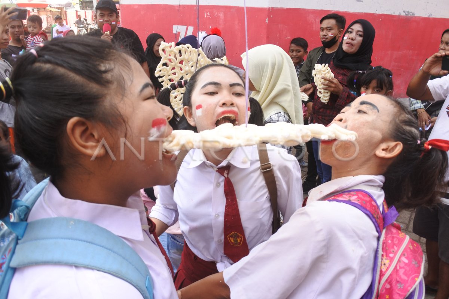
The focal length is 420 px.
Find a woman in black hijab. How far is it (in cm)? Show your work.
Pixel: (338, 85)
Edge pixels: (318, 175), (363, 20)
Size in the image = √((363 − 318)² + (175 − 20)²) = 161 px
Real size ≈ 105.0 cm
Distance = focal length × real size / size in the image = 420 × 105.0 / 161 = 273.9 cm
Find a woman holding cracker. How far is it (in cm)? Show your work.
Pixel: (223, 182)
Edge pixels: (216, 272), (227, 66)
Size in the image = √((227 − 216)² + (272 − 66)²) = 206 px
Real size ≈ 72.8 cm
Distance = focal length × real size / size in the image = 420 × 72.8 / 206 = 148.4 cm
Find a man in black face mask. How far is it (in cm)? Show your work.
Pixel: (305, 76)
Edge pixels: (303, 191), (330, 13)
Size in the image = √((330 − 303)² + (191 − 13)²) = 180 px
Real size ≈ 133.4 cm
Distance = focal length × real size / size in the image = 420 × 133.4 / 180 = 311.3 cm
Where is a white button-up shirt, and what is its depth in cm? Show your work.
Pixel: (211, 199)
Edge pixels: (152, 217), (299, 175)
Size in the image = √((299 − 152)² + (217 − 175)²) = 153 px
Real size ≈ 53.7 cm
Distance = focal length × real size / size in the image = 420 × 53.7 / 153 = 147.4 cm
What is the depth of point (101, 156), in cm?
106.6
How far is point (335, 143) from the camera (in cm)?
132.5
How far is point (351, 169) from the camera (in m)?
1.335
